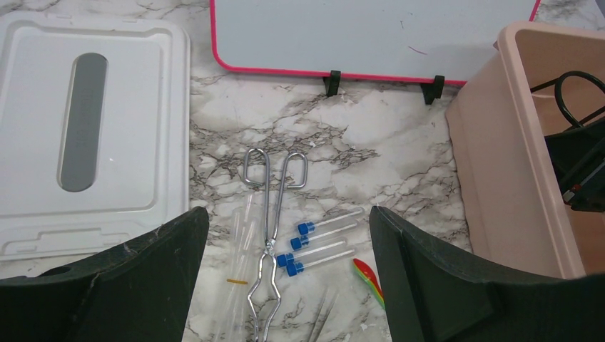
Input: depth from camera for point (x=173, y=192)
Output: 33.3 cm
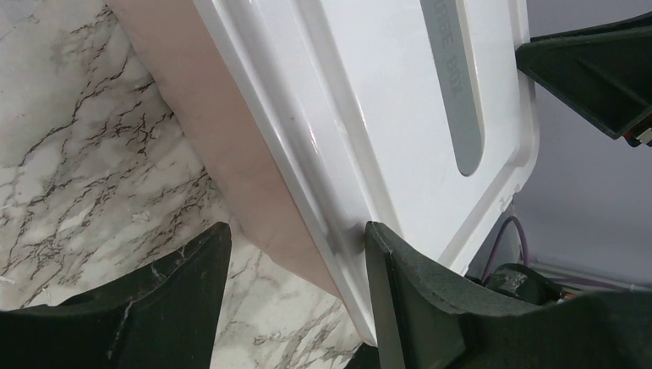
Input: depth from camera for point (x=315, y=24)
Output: 12.7 cm
